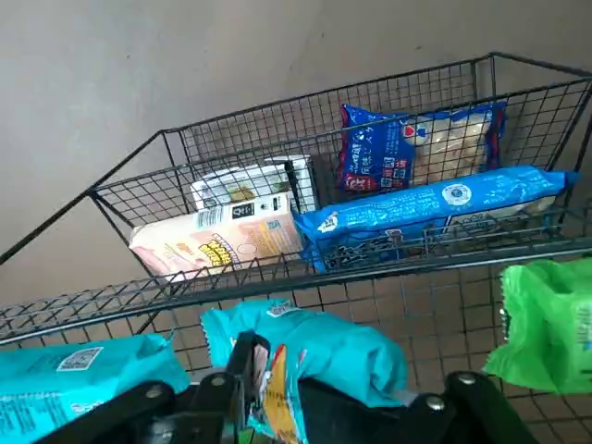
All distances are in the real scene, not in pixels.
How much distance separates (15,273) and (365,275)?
69.9 centimetres

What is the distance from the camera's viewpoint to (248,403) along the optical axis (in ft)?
0.419

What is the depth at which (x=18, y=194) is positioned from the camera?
0.565 meters

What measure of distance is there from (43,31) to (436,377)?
77.2cm

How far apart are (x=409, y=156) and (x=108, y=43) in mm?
429

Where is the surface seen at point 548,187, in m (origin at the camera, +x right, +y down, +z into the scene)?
(0.199, -0.029, 0.280)

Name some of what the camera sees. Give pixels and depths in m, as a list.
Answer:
- green bag (550,324): 0.129 m
- teal chips bag (319,353): 0.115 m
- pale box (223,242): 0.336 m

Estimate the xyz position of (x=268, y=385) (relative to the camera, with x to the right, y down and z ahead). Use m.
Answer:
(-0.010, 0.054, 0.120)

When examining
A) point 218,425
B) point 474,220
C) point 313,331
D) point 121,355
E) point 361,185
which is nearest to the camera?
point 218,425

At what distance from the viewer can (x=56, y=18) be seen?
0.481 meters

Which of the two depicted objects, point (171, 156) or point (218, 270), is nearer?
point (218, 270)

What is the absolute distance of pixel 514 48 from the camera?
43.7cm

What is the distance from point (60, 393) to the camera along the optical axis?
0.155m

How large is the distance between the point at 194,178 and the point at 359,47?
28.4cm

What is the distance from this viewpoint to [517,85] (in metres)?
0.449

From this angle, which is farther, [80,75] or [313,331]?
[80,75]

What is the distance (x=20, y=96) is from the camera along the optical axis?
1.698ft

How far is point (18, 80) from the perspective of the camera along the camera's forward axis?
0.511 meters
